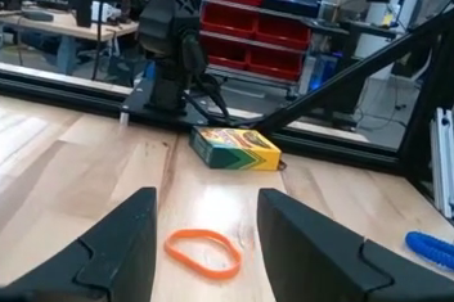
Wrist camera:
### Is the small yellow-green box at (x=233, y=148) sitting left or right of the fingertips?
Right.

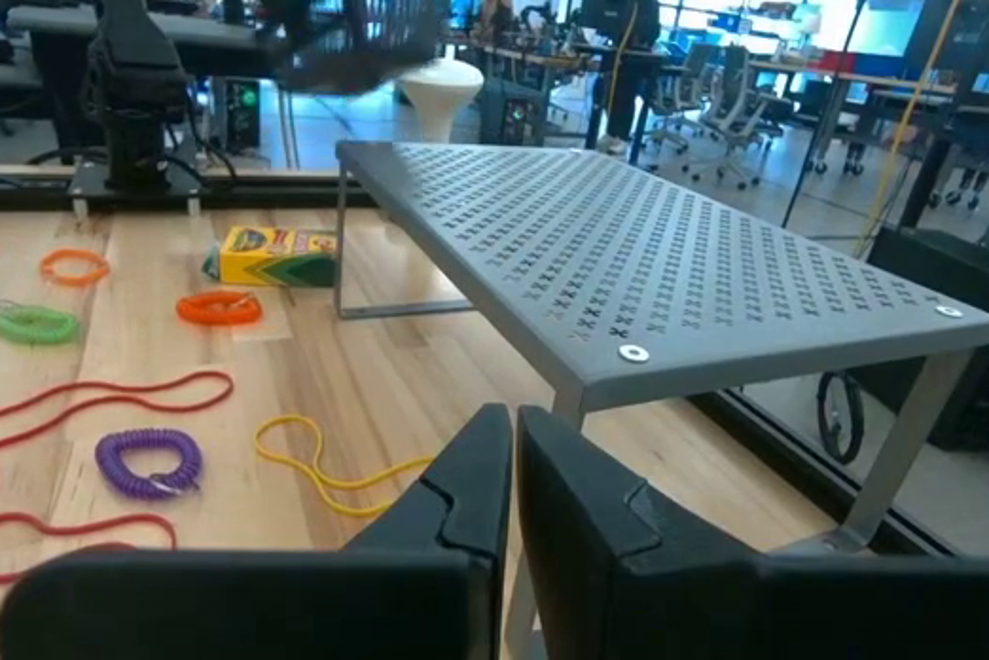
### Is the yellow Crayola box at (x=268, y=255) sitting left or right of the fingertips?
Left.

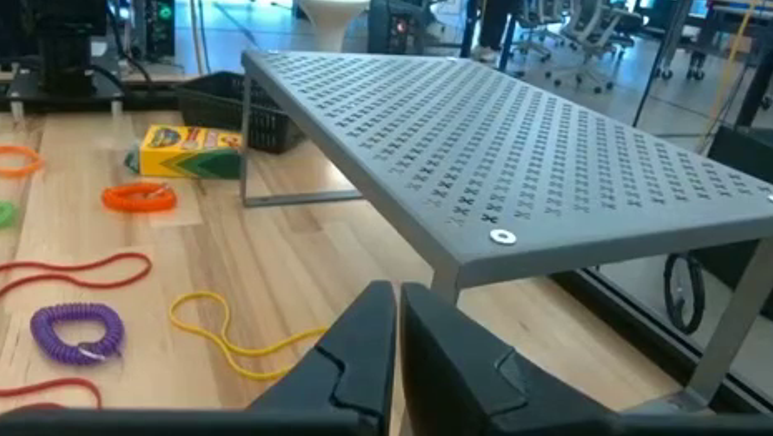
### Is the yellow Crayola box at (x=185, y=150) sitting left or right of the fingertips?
Left.

